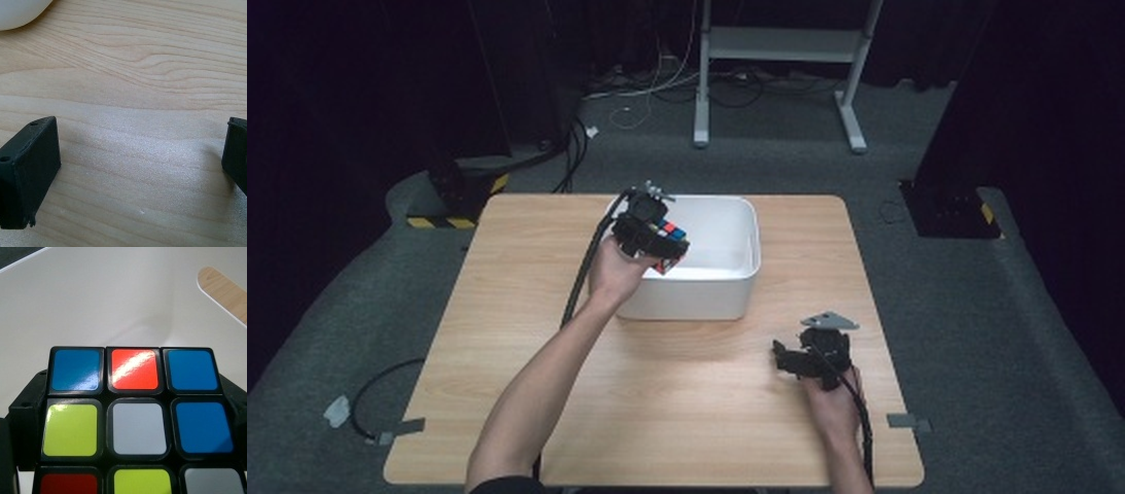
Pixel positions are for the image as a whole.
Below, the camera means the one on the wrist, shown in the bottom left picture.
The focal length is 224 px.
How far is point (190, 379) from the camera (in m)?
0.080
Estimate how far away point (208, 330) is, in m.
0.224
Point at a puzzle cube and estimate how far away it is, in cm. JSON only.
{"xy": [134, 417], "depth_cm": 7.3}
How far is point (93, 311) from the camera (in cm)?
21.9
